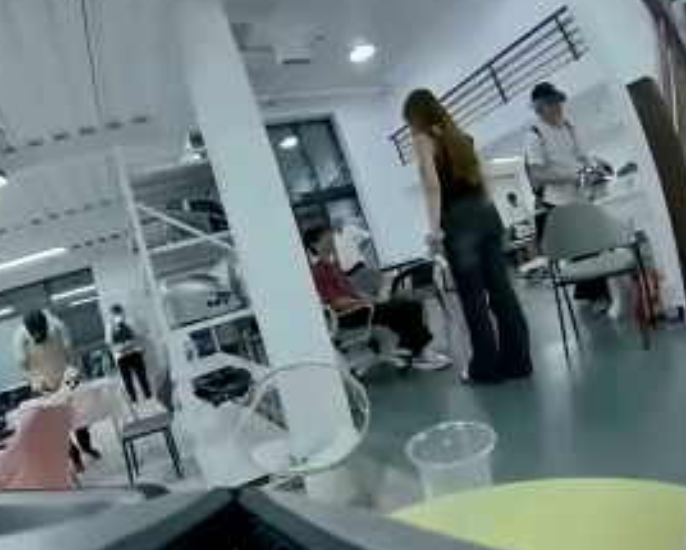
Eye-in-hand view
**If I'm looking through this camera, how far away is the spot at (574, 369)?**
2.00 m.

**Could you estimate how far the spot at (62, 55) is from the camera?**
1.81 m.

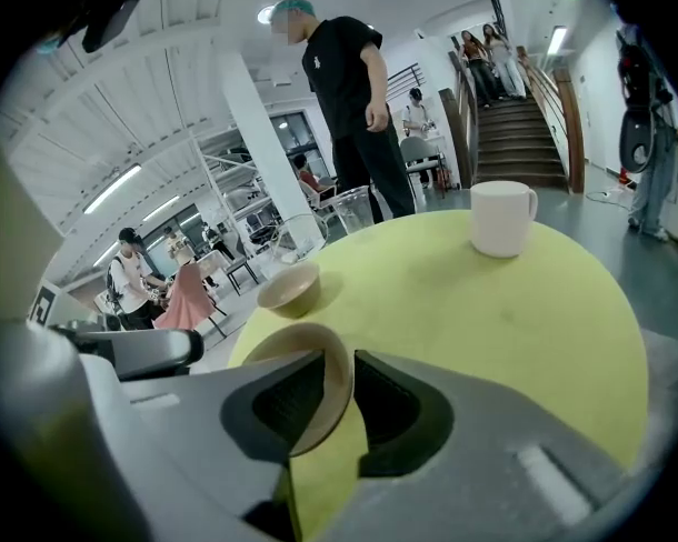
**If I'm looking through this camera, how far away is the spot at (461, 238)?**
0.26 m.

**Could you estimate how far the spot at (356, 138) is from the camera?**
0.71 m.

